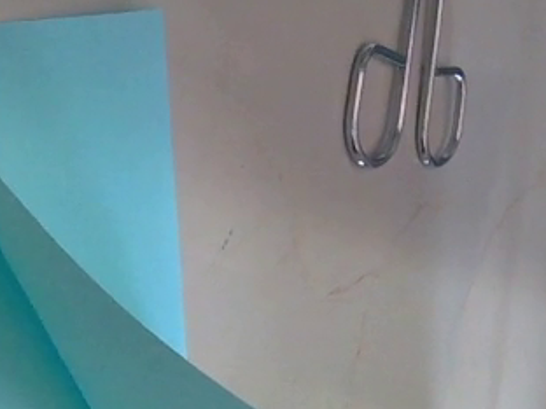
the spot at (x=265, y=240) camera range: 23.0 cm
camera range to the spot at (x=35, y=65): 14.6 cm
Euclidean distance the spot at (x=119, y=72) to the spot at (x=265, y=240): 8.4 cm
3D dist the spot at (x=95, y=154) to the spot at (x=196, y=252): 5.0 cm
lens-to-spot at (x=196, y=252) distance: 20.1 cm
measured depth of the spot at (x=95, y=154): 16.3 cm
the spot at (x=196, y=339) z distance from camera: 20.7 cm
